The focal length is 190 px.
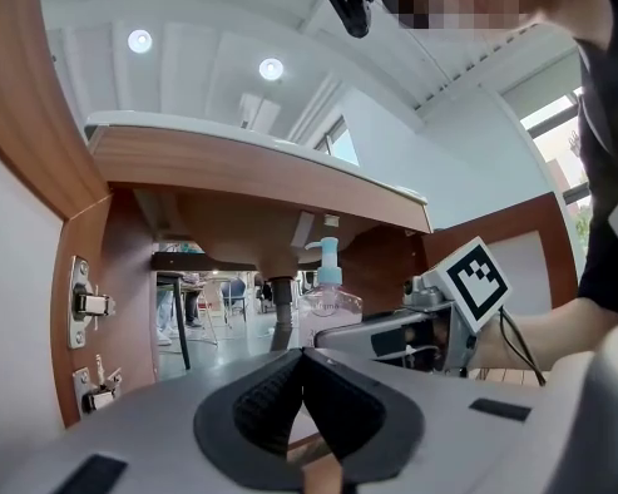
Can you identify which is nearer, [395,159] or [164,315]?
[164,315]

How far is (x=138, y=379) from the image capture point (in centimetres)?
20.5

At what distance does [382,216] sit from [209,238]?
11.58 inches

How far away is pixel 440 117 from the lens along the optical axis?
1957 millimetres

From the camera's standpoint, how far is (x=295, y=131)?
4.633m

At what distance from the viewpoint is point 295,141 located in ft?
16.328

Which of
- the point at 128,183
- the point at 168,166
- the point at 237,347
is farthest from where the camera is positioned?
the point at 237,347

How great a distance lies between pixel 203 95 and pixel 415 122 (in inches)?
203.35

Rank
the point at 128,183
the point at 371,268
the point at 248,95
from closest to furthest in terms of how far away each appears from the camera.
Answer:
the point at 128,183, the point at 371,268, the point at 248,95

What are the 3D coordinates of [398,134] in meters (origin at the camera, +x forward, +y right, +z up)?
(2.533, 1.359, 1.709)

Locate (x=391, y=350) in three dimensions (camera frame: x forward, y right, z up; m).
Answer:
(0.147, 0.074, -0.090)

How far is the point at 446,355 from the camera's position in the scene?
131mm

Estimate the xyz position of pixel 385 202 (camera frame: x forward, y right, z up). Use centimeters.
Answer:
(32.0, 13.5, 7.9)

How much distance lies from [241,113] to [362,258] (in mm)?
5393

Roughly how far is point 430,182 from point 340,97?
3.042m

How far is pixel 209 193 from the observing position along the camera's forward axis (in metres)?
0.174

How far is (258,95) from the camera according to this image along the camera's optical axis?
3.907 meters

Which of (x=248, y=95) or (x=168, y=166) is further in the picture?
(x=248, y=95)

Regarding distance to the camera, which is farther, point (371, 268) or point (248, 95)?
point (248, 95)

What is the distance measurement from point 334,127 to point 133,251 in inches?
204.18

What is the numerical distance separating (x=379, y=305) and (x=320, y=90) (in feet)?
15.712

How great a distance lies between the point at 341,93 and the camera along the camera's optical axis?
11.740ft

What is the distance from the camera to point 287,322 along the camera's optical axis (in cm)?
35.3
